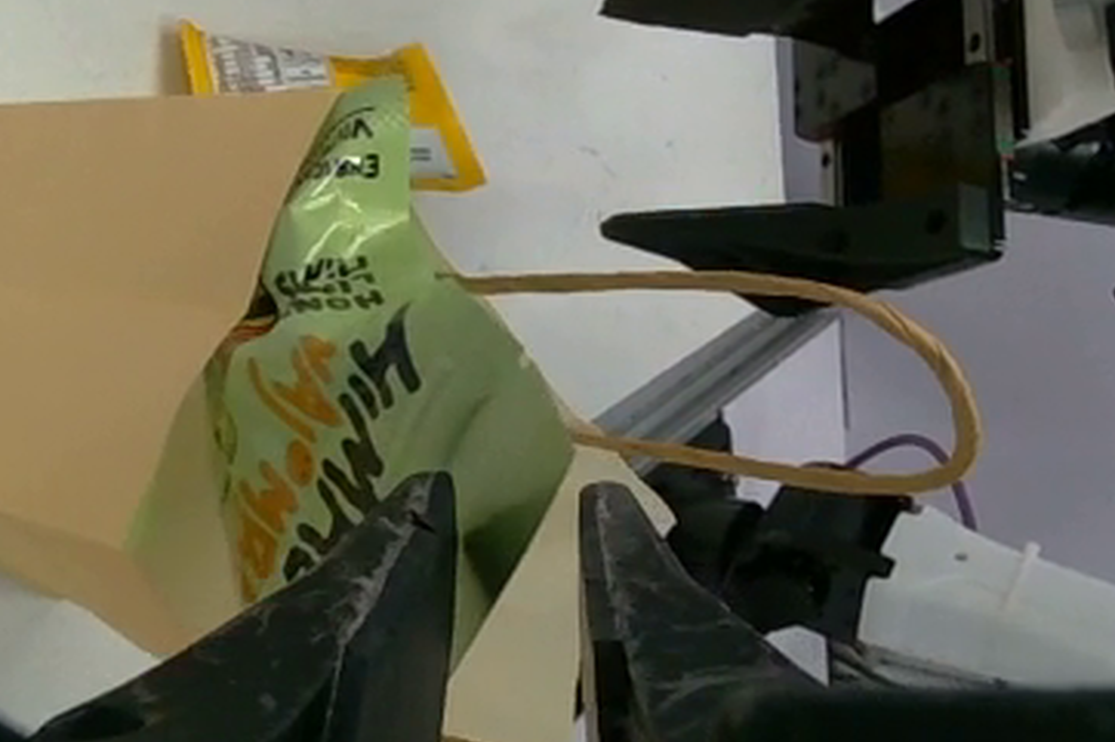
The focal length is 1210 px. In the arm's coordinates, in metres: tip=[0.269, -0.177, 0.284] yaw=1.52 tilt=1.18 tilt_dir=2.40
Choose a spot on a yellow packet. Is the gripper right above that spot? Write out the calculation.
Yellow packet: pixel (223, 66)
Spot straight below the gripper: (98, 447)
Offset right in the picture ≈ 0.173 m
Offset up in the picture ≈ 0.097 m
Picture right, in the arm's axes = (cos(yaw), sin(yaw)) = (cos(1.52), sin(1.52)) = (0.051, 0.999)
Picture up, in the arm's axes = (-sin(yaw), cos(yaw)) = (-0.999, 0.051)
Move = offset right × picture right + offset up × picture up = 0.173 × (0.051, 0.999) + 0.097 × (-0.999, 0.051) = (-0.088, 0.178) m
New position = tip + move = (0.269, -0.177) + (-0.088, 0.178) = (0.181, 0.001) m
Distance to move = √((-0.088)² + 0.178²) = 0.199 m
Lined up (within 0.02 m)? 0.199 ≥ 0.02, so no
